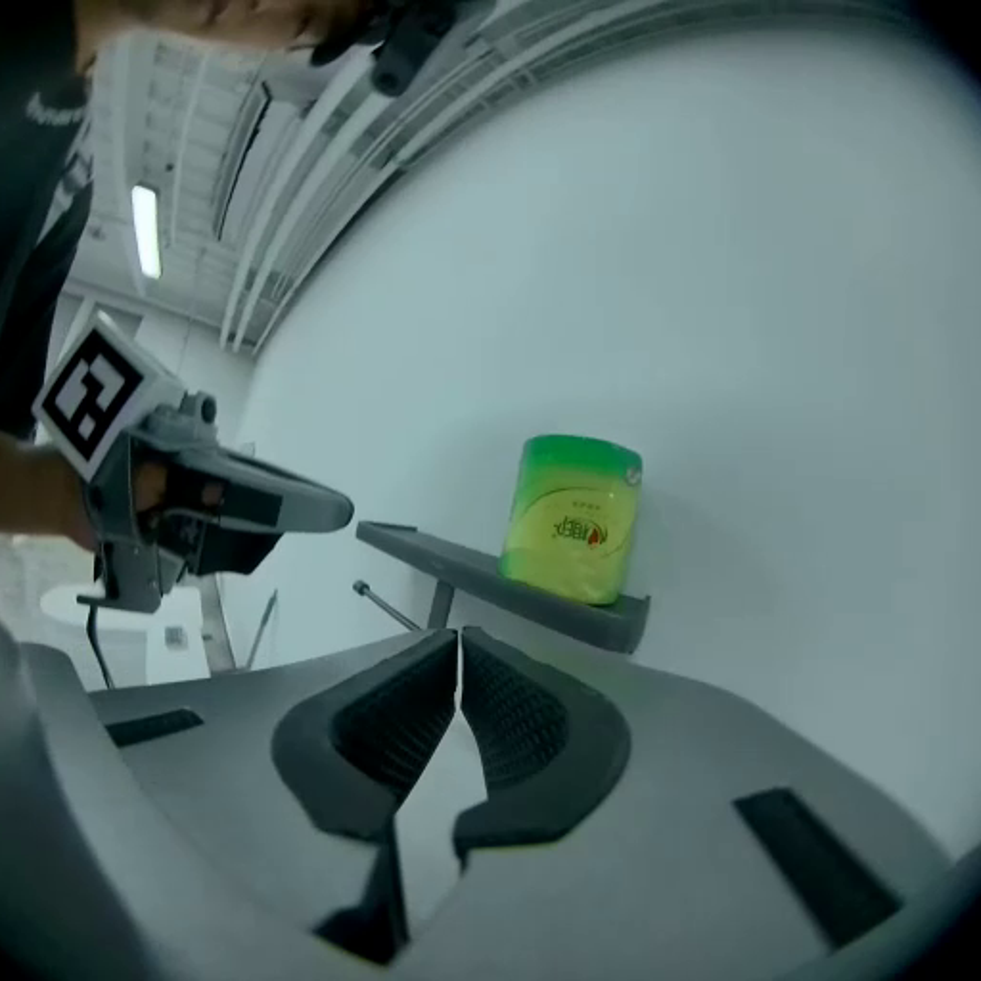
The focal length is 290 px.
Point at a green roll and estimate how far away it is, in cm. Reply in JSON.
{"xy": [577, 485], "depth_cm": 16.7}
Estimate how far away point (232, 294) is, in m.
1.737
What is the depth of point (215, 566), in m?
0.161
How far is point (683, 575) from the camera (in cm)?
17.8
